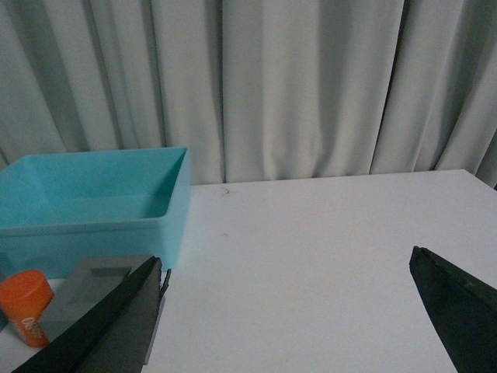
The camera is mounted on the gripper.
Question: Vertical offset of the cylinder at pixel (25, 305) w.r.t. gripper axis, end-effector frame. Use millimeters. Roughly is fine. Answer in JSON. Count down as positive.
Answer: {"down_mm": 203}

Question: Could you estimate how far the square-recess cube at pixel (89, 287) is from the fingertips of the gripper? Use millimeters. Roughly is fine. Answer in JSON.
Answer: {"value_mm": 325}

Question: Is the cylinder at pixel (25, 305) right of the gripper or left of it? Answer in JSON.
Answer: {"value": "left"}

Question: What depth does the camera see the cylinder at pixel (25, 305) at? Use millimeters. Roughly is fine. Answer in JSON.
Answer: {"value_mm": 329}

